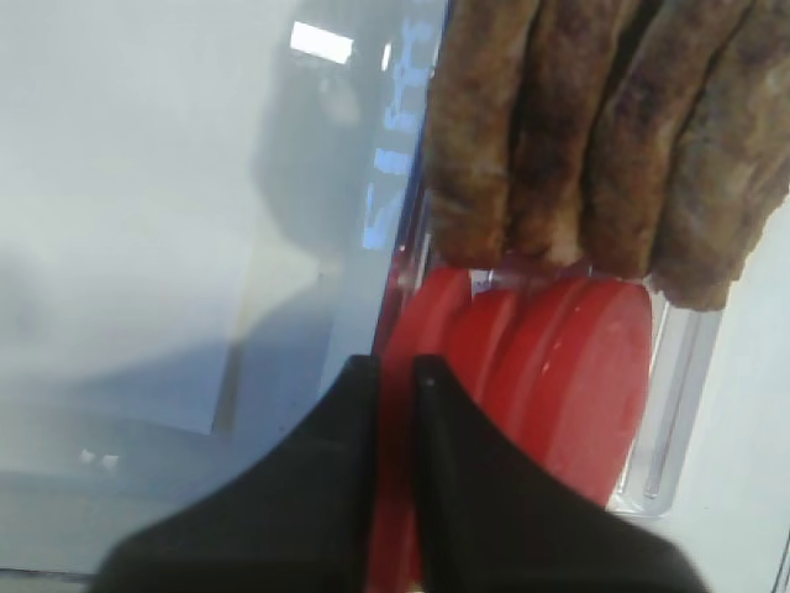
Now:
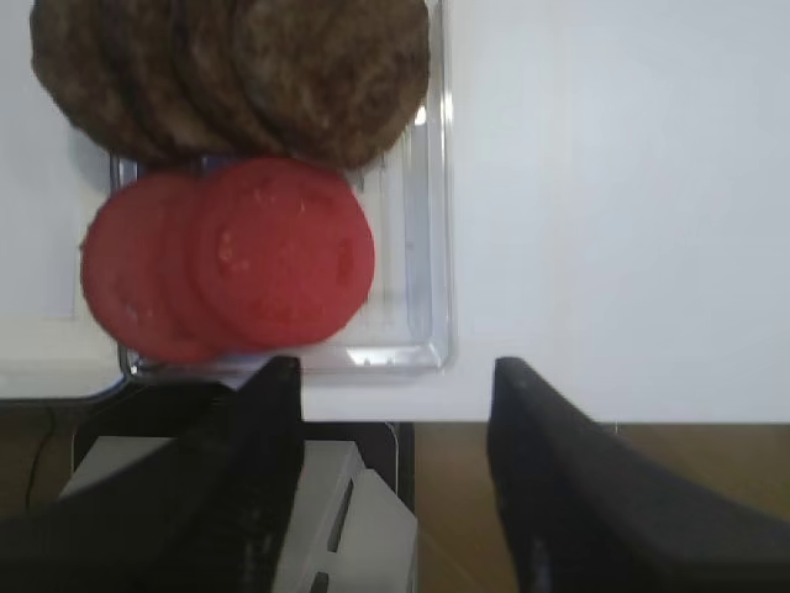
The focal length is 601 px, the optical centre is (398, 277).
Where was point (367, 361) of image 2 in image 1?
hidden
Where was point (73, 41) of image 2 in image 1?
[515, 74]
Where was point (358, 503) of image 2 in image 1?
hidden
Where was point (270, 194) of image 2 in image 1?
[606, 335]
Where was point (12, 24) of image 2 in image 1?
out of view
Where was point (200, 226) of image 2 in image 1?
[540, 390]
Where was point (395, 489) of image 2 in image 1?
hidden
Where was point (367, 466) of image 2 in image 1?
hidden
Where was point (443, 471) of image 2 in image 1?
hidden
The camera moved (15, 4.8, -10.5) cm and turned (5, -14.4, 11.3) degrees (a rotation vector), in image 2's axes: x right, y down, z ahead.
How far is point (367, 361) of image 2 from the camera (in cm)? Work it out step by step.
Same point in image 1: hidden, so can't triangulate
Depth by eye ≈ 28.7 cm
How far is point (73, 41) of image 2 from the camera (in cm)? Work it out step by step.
Same point in image 1: (515, 74)
Lens distortion: small
With the camera's turn undone = (515, 74) rotated by (-5, 14.4, -11.3) degrees = (636, 83)
Disparity in x = 636 − 73 = 563 px
Pixels from centre = 636 − 398 = 238 px
Depth = (focal length × move right − pixels from centre × move ahead) / disparity = (601 × 15 − 238 × (-10.5)) / 563 = (9015 − (-2499)) / 563 = 11514 / 563 = 20.5 cm
